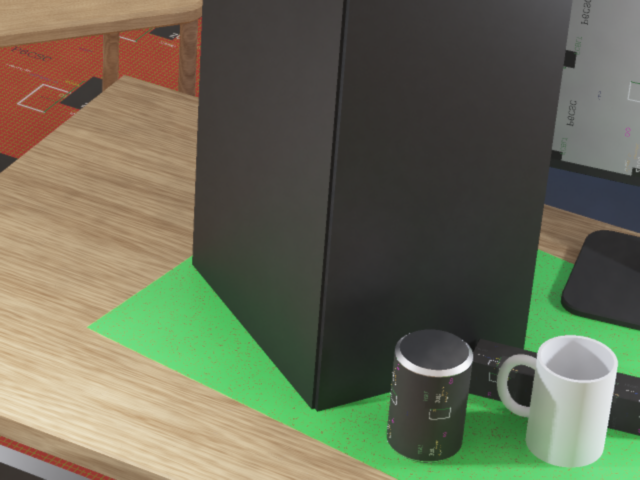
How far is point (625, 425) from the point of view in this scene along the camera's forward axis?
87.45 inches

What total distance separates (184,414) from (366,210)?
0.920ft

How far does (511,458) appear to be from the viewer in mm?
2180

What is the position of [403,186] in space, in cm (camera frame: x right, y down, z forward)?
(7.8, -5.0, 212.2)

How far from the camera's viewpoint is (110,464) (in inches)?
84.77

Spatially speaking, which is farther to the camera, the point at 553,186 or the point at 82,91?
the point at 82,91

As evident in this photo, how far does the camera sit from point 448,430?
2.146 m

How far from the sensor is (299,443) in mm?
2181

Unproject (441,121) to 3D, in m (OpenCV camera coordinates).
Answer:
(0.113, -0.110, 2.102)

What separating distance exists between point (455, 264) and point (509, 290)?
0.084 meters

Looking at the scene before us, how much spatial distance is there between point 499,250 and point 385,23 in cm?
32.0

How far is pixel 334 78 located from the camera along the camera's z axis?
2.028 m

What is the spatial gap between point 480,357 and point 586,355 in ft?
0.376

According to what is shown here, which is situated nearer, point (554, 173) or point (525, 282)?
point (525, 282)

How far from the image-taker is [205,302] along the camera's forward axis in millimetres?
2369

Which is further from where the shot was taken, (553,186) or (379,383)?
(553,186)

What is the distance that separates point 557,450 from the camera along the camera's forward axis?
7.105ft

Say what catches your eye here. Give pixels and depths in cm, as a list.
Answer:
- mug (565, 399): 213.2 cm
